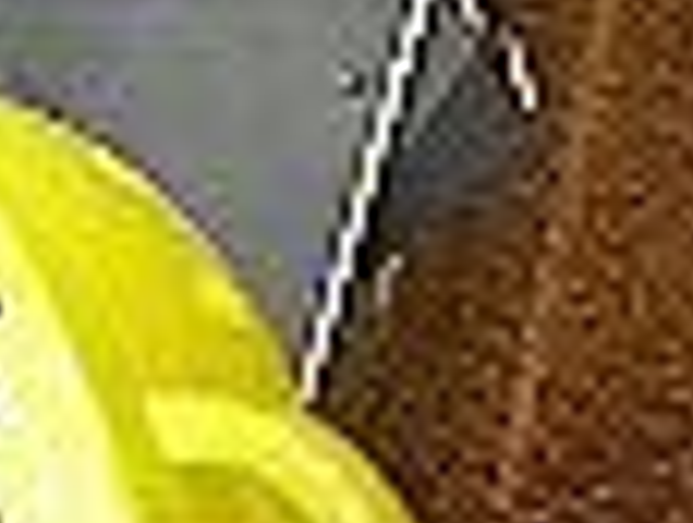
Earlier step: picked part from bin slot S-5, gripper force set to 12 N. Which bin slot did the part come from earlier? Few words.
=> slot S-5
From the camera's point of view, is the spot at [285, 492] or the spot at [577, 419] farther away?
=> spot at [577, 419]
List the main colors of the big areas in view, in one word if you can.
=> yellow, grey, brown
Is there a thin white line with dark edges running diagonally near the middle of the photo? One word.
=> yes
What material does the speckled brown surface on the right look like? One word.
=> wood
